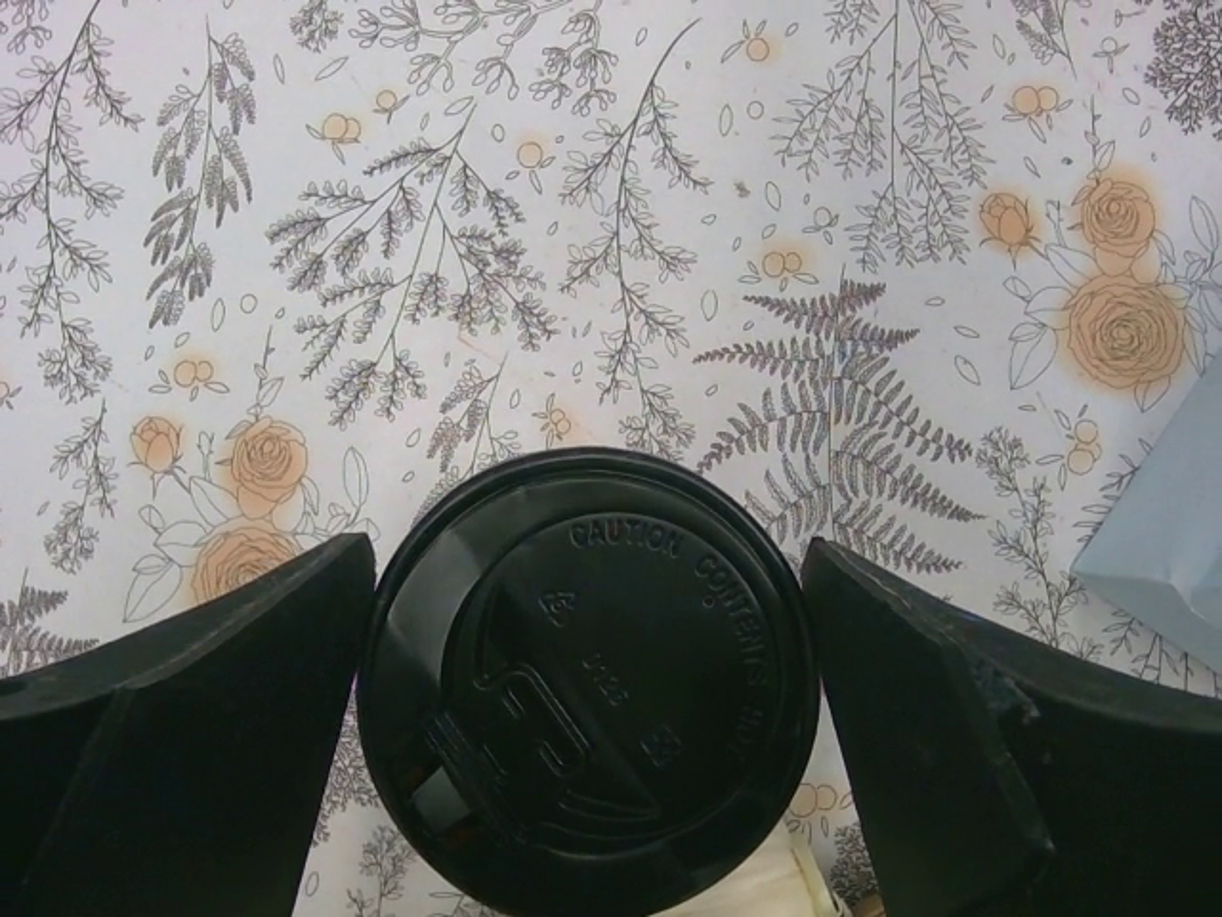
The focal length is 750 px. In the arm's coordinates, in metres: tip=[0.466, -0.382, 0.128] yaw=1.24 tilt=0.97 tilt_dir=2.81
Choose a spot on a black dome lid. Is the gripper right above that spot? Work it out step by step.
Black dome lid: at (587, 688)
Where the gripper would land: (589, 555)
Error right in the picture ≈ 0.000 m
Error up in the picture ≈ -0.022 m
Picture right, in the arm's axes = (cos(yaw), sin(yaw)) = (cos(1.24), sin(1.24)) = (0.325, 0.946)
Picture up, in the arm's axes = (-sin(yaw), cos(yaw)) = (-0.946, 0.325)
Move = error right × picture right + error up × picture up = 0.000 × (0.325, 0.946) + (-0.022) × (-0.946, 0.325) = (0.021, -0.007) m
New position = tip + move = (0.466, -0.382) + (0.021, -0.007) = (0.487, -0.389) m
Length of the move = √(0.021² + (-0.007)²) = 0.022 m
Lined up (within 0.02 m)? 0.022 ≥ 0.02, so no
